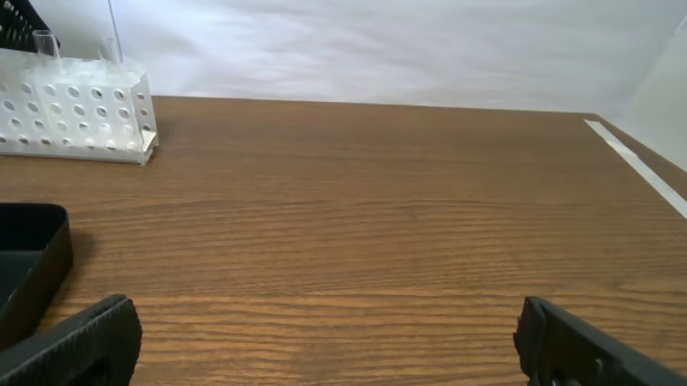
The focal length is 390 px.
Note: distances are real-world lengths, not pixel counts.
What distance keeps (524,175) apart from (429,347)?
11.93 inches

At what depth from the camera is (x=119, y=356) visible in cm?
8.4

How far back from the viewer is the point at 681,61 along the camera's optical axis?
618 mm

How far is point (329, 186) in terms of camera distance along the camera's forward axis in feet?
1.391

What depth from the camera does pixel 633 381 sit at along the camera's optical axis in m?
0.061

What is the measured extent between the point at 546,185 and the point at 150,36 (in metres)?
0.550

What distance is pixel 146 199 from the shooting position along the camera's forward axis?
1.214 ft

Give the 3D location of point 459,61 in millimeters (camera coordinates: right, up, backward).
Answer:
(178, 202, -610)

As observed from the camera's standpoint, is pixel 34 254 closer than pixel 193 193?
Yes

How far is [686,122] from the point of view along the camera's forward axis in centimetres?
59.6

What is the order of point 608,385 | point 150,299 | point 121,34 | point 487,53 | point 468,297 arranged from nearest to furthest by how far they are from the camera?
point 608,385
point 150,299
point 468,297
point 121,34
point 487,53

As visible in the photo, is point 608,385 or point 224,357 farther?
point 224,357

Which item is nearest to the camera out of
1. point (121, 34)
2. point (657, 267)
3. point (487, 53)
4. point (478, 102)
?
point (657, 267)

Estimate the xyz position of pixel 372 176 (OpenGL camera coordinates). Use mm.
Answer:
(32, 18, -450)

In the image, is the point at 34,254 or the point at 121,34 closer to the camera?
the point at 34,254

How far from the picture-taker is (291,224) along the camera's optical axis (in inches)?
14.37

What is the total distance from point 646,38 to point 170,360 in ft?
2.589

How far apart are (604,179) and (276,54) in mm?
472

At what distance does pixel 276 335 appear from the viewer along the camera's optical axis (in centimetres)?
26.8

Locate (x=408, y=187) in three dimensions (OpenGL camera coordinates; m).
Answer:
(0.072, 0.006, -0.440)

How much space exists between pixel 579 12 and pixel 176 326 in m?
0.677

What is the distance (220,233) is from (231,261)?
0.038 m

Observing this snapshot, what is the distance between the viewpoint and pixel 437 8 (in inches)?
22.10
